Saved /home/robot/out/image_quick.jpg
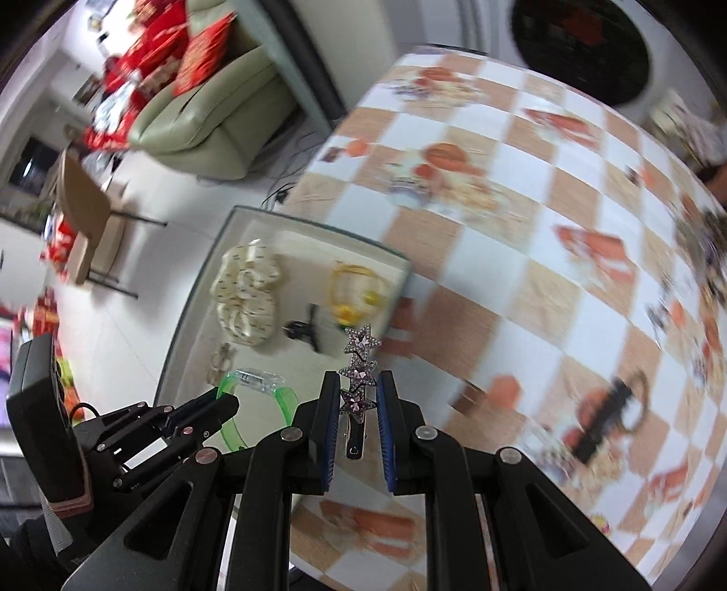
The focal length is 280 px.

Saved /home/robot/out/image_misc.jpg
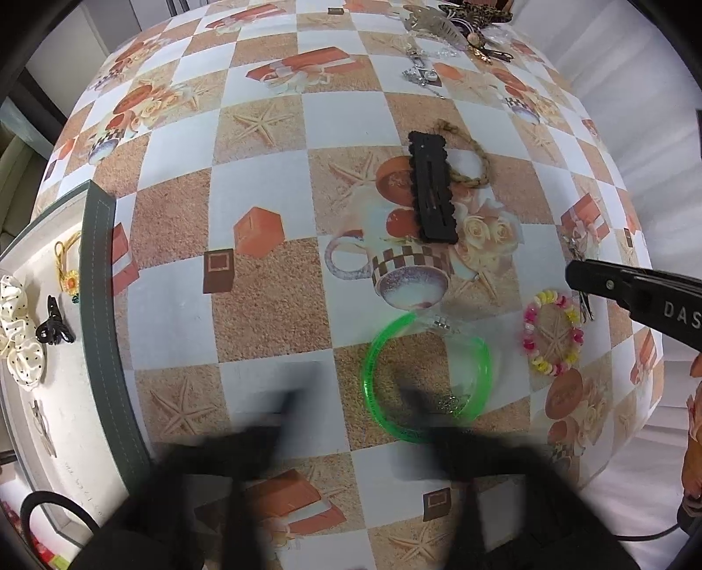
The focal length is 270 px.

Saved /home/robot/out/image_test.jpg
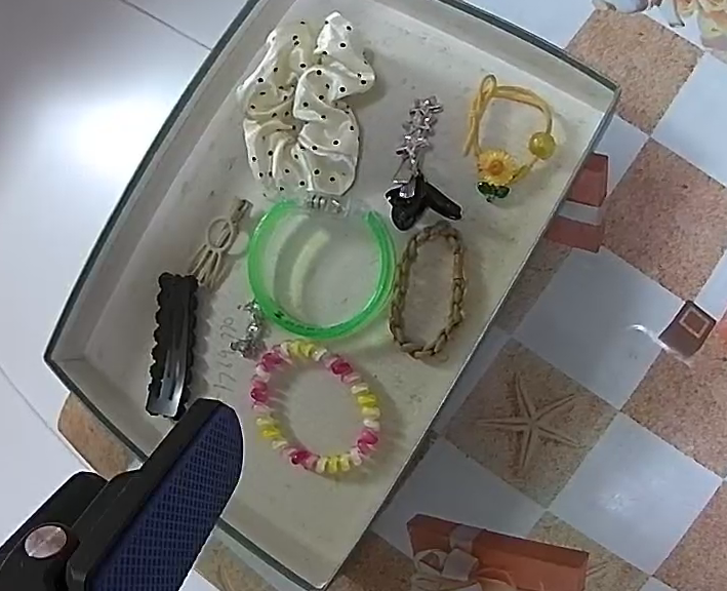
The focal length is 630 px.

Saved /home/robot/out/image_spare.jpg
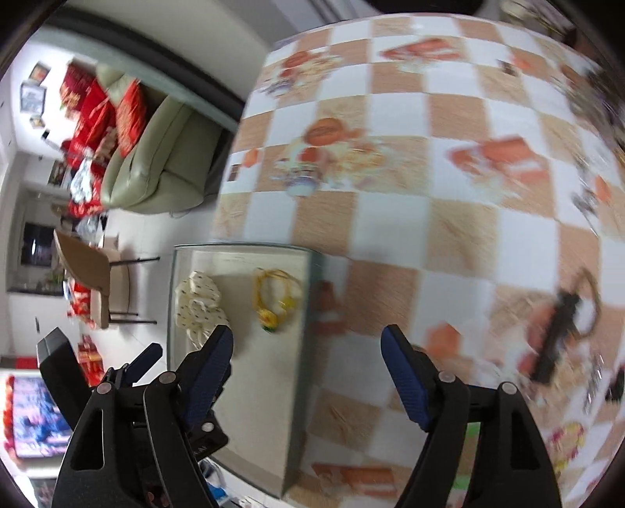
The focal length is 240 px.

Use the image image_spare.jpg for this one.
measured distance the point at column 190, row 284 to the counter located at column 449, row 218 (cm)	27.0
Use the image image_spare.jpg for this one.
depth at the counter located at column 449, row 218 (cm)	17.4
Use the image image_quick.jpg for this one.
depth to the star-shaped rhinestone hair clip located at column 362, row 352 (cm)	13.3
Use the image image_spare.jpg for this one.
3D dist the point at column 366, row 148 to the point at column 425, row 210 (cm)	8.7
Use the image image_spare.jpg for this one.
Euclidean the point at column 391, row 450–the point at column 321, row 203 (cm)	25.9
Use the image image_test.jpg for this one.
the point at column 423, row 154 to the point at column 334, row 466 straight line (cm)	16.9
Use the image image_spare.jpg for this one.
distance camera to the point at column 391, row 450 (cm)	17.2
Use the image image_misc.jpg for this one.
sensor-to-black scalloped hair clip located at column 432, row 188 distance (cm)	15.8
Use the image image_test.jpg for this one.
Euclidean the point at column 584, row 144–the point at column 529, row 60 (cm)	5.3
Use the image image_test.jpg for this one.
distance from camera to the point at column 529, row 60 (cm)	30.6
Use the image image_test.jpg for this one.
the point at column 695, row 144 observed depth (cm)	29.1
